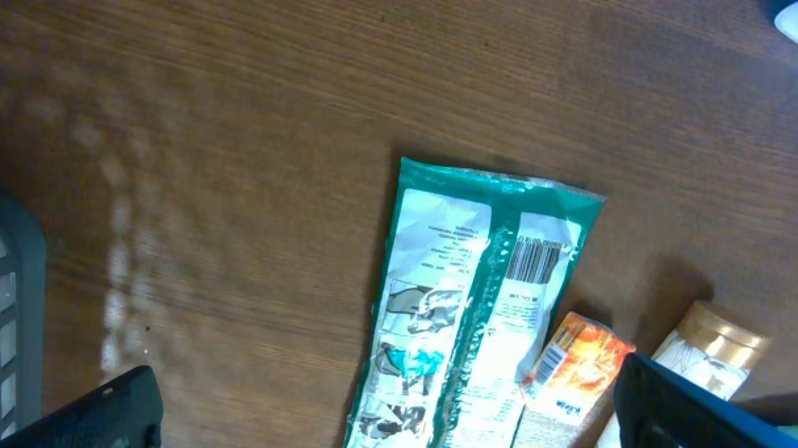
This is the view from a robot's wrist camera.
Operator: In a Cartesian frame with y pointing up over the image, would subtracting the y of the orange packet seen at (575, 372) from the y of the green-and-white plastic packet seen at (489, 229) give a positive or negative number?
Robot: positive
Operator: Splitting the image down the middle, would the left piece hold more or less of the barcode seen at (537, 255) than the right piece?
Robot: less
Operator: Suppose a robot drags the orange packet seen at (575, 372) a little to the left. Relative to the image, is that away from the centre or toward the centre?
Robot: toward the centre
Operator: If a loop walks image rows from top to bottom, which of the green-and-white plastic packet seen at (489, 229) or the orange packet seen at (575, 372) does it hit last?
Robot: the orange packet
